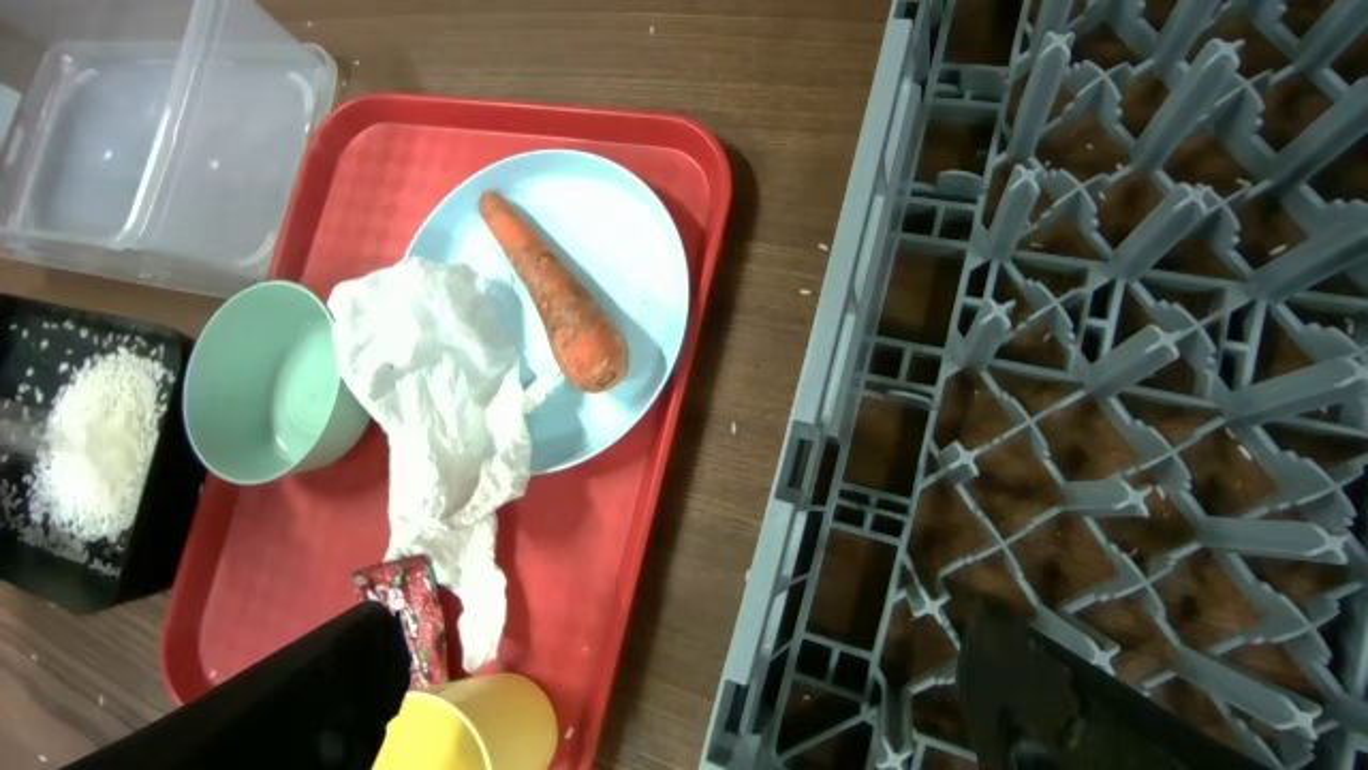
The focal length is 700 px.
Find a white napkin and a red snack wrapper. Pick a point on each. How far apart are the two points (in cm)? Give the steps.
White napkin: at (424, 345), depth ~ 35.8 cm
Red snack wrapper: at (396, 584), depth ~ 38.5 cm
Gap in the image plane ~ 13.4 cm
Depth gap = 38.5 - 35.8 = 2.7 cm
Total distance = sqrt(gap in the image plane**2 + depth gap**2) = sqrt(13.4**2 + 2.7**2) = 13.7 cm
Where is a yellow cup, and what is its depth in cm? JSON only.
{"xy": [477, 726], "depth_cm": 29.0}
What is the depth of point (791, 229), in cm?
36.6
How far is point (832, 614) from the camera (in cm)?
32.7
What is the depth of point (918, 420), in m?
0.327
